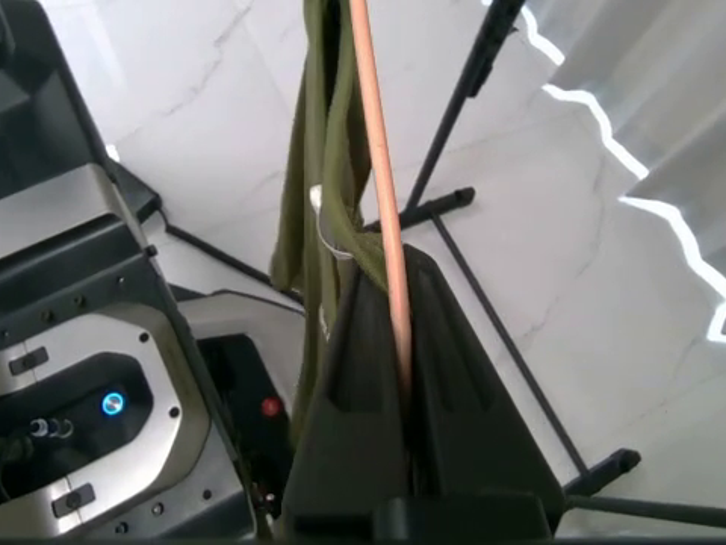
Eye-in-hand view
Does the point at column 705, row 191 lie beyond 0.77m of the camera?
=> Yes.
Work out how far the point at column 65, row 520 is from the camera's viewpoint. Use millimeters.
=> 318
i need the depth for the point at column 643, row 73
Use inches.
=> 50.2
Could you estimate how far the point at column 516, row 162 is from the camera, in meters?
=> 1.366
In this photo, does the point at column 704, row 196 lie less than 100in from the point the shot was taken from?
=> Yes.
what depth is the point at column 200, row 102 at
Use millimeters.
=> 1290
